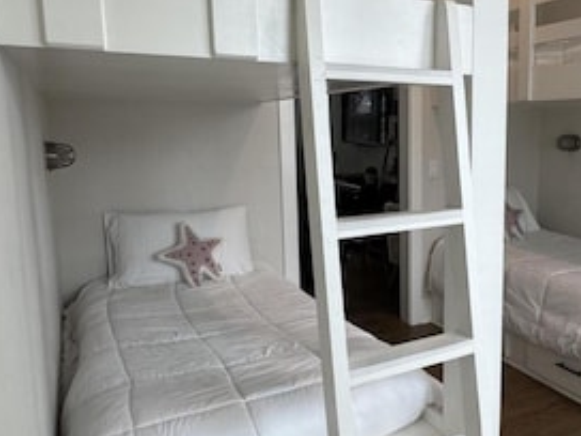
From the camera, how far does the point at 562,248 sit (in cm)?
309

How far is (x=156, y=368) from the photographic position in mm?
1722

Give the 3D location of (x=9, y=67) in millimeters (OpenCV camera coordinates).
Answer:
(-526, -305, 1280)

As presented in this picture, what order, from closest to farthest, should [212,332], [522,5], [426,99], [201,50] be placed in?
[201,50], [212,332], [522,5], [426,99]

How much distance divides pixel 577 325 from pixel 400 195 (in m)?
1.53

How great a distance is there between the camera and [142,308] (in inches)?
94.3

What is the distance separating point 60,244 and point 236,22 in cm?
217

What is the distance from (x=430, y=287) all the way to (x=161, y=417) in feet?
7.94

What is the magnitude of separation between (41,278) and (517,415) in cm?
200

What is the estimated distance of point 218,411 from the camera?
1426 millimetres

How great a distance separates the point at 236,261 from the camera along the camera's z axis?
9.55 ft

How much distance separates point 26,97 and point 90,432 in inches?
36.6

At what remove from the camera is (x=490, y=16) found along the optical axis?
1274mm

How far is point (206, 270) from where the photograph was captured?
2.80 meters

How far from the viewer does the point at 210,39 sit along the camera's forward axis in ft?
3.59

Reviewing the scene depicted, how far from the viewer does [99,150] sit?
9.84ft

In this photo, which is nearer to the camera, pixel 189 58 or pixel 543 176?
pixel 189 58

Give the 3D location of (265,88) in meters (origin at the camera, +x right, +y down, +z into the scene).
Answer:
(-0.06, -0.49, 2.16)

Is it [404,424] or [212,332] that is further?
[212,332]

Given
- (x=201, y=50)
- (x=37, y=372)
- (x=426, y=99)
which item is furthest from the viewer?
(x=426, y=99)

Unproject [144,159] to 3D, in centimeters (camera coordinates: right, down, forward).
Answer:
(-67, -30, 307)

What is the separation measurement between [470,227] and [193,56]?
0.69 metres

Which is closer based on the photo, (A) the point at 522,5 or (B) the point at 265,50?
(B) the point at 265,50
